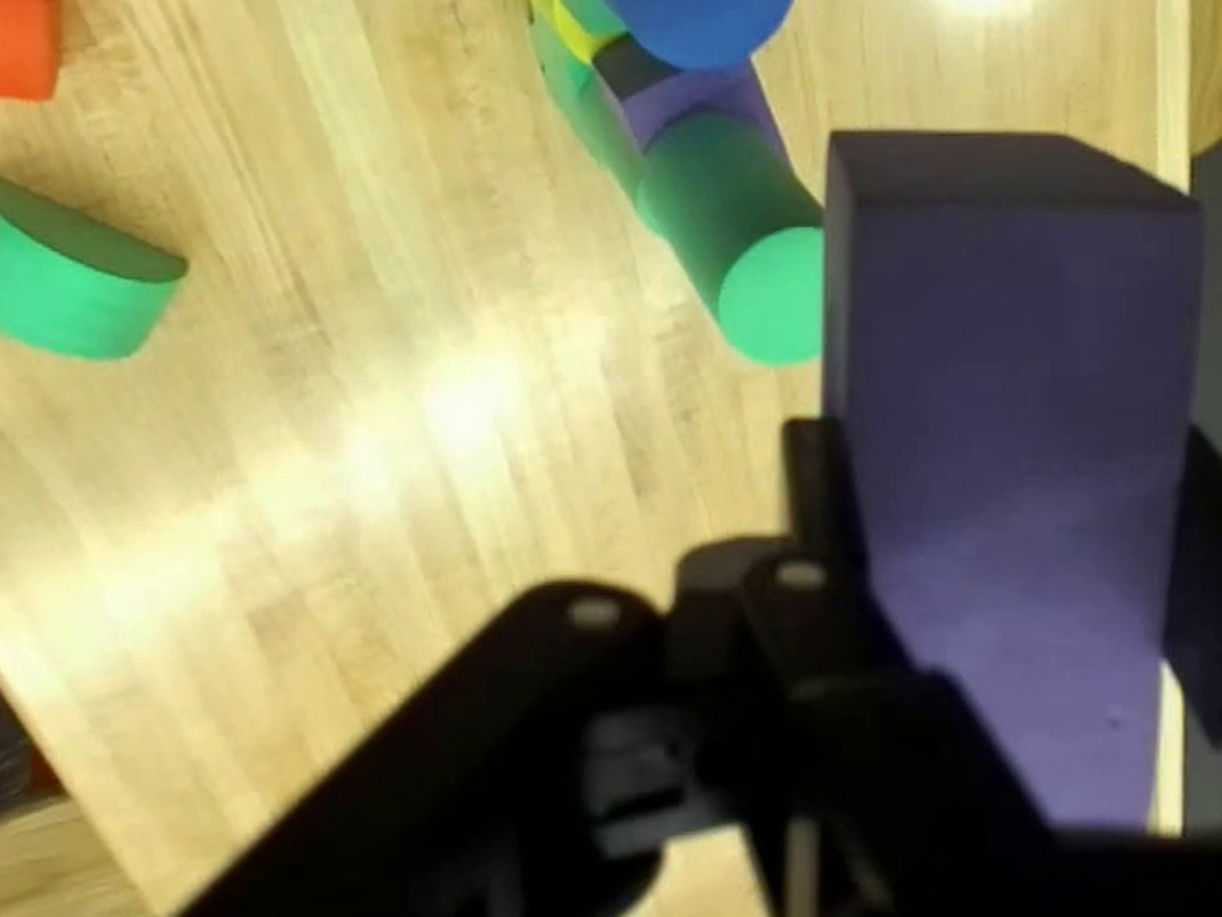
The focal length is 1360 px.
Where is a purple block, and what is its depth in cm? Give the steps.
Location: (650, 93)
Edge pixels: (604, 94), (764, 98)
Span in the image = sqrt((764 - 604)^2 + (98 - 94)^2) = 160 px
True span: about 4.3 cm
Distance = focal length * true span / span in the image = 1360 * 4.3 / 160 = 36.5 cm
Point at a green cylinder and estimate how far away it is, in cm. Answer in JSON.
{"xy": [724, 199], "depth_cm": 32.8}
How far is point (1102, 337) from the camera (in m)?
0.157
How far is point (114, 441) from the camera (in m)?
0.555
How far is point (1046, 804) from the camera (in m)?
0.169
